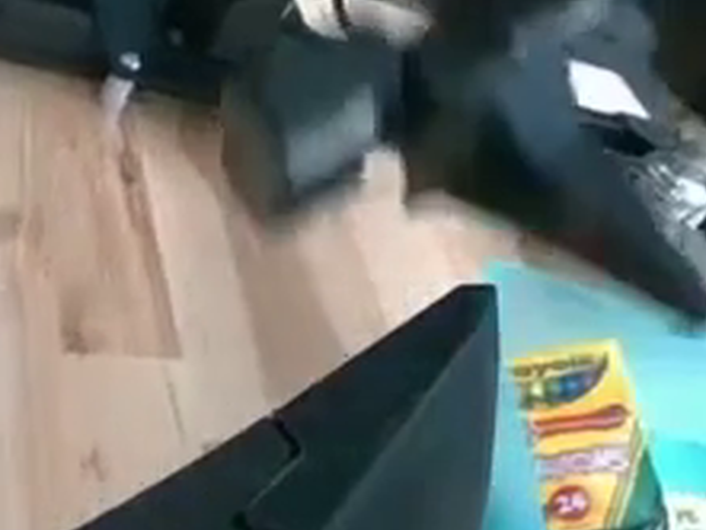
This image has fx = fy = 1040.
| the surface at (75, 362) range from camera | 422 millimeters |
| sensor-to-surface at (624, 464) distance | 408 millimeters |
| Euclidean the surface at (557, 486)–the surface at (509, 75) | 227 millimeters |
| foreground pick, the surface at (324, 237) vs the surface at (509, 75) | the surface at (509, 75) |
| sensor-to-surface at (359, 71) distance | 214 millimeters |
